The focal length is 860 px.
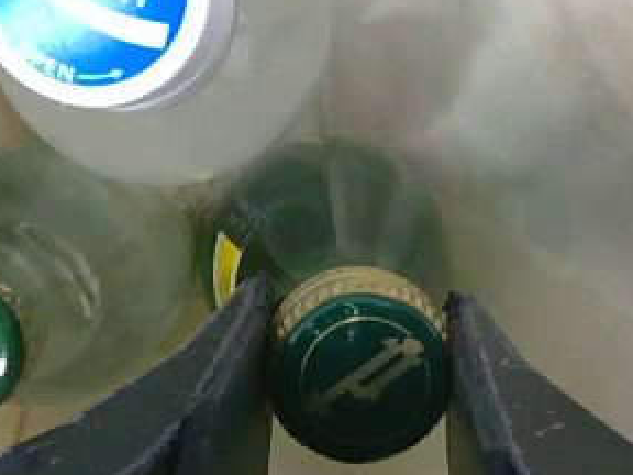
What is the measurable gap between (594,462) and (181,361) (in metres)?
0.053

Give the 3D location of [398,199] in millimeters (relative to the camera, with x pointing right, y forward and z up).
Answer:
(20, 202, 9)

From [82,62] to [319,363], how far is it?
0.155ft

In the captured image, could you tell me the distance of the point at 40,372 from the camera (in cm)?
17.0

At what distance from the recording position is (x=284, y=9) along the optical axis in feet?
0.471

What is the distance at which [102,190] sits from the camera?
0.665 feet

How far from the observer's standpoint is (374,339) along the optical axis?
119 millimetres

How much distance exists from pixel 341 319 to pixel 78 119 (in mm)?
61

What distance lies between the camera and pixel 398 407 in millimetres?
92

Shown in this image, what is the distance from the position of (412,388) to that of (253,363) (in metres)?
0.026

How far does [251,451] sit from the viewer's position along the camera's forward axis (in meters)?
0.081

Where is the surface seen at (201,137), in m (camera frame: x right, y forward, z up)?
(-0.019, 0.149, 0.017)

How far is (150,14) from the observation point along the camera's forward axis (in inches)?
4.22

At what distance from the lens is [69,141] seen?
155 millimetres

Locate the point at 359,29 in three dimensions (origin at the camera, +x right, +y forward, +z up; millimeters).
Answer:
(14, 281, 68)

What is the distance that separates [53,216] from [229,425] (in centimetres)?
11.2

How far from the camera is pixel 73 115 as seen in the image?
148mm
